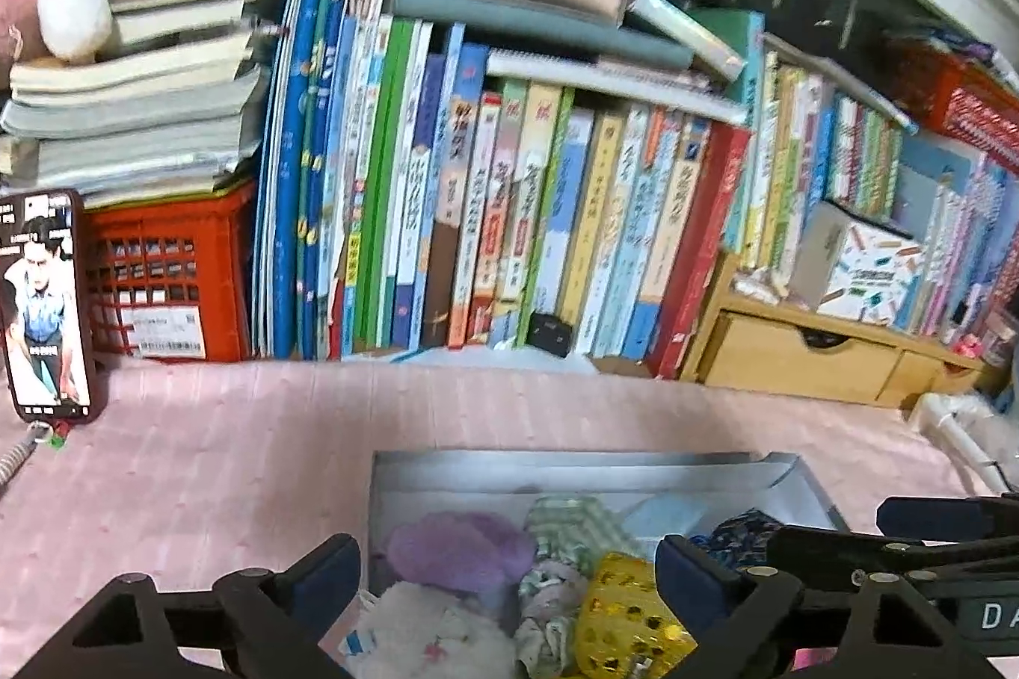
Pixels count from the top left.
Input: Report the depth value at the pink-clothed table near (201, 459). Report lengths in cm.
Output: about 31 centimetres
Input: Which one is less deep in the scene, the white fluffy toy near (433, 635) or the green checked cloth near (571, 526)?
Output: the white fluffy toy
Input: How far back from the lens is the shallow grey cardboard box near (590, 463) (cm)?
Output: about 33 centimetres
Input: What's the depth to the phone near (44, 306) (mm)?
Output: about 267 millimetres
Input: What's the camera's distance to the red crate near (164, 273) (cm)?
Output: about 33 centimetres
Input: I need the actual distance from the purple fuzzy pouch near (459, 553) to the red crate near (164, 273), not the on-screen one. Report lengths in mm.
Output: about 289 millimetres
